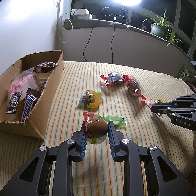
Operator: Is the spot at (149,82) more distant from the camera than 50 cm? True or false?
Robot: false
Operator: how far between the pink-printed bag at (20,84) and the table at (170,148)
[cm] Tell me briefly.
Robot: Roughly 34.8 cm in a straight line.
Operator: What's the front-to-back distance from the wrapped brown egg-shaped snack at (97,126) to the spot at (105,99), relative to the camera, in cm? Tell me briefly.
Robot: Approximately 11.0 cm.
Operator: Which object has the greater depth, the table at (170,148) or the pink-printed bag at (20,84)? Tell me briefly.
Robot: The more distant is the pink-printed bag.
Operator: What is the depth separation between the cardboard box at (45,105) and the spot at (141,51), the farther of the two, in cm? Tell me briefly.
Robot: by 43.9 cm
